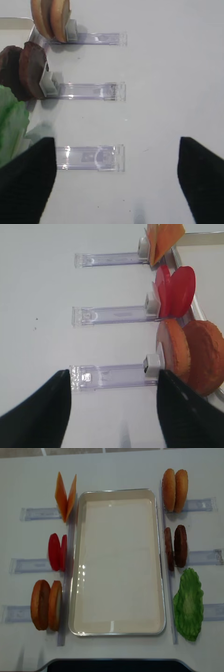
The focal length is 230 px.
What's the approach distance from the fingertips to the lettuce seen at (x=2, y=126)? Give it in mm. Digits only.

113

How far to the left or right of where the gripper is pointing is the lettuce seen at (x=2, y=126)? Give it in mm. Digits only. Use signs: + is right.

-120

